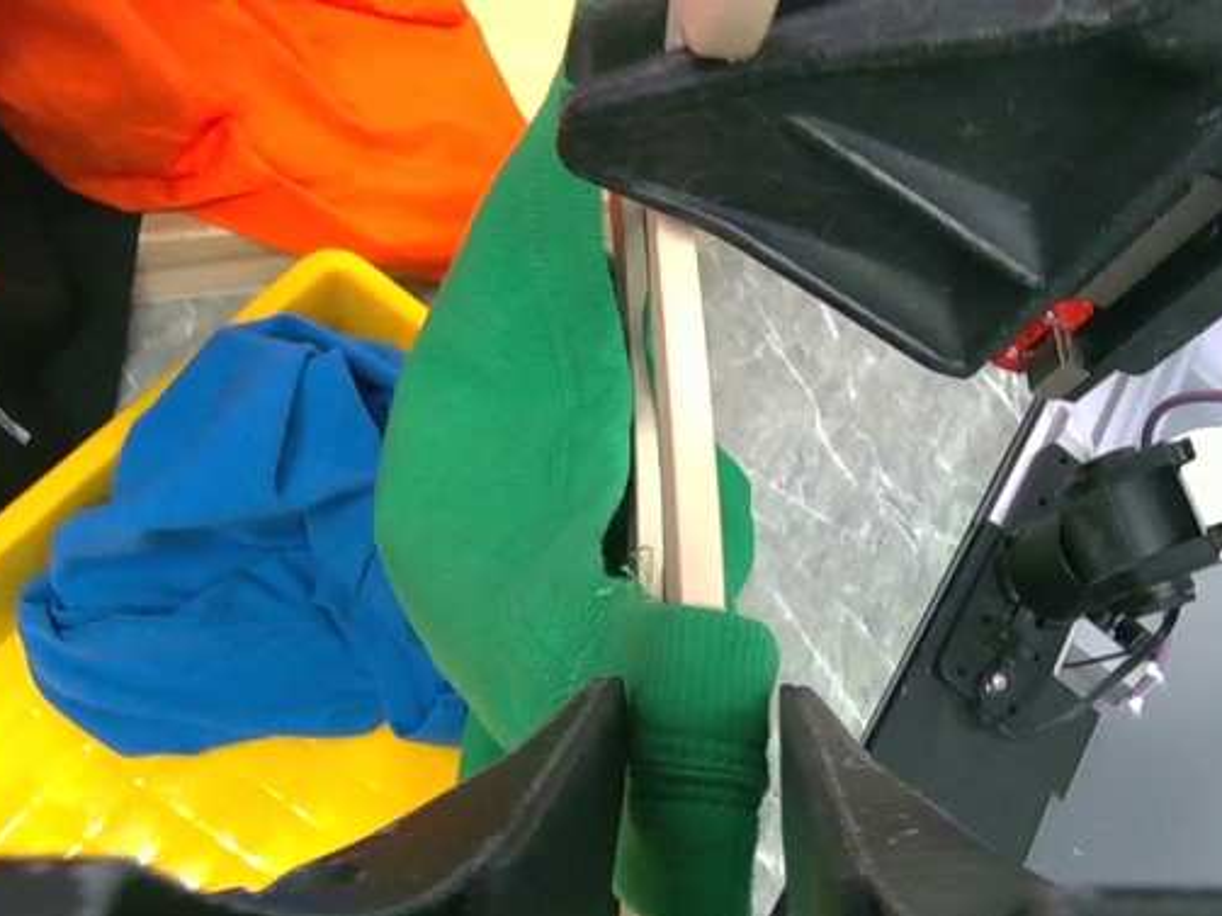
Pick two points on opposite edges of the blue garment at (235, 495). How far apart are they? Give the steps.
True span ≈ 17.6 cm
Endpoints: (229, 328), (245, 736)
Apparent span = sqrt((245 - 229)^2 + (736 - 328)^2) = 408 px
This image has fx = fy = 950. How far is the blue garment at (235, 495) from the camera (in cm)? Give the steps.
Depth = focal length * true span / apparent span = 950 * 17.6 / 408 = 41.0 cm
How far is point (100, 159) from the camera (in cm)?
38.8
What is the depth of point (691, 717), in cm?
13.8
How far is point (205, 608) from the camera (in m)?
0.410
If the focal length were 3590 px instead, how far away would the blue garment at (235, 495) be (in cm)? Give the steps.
Depth = focal length * true span / apparent span = 3590 * 17.6 / 408 = 154.9 cm
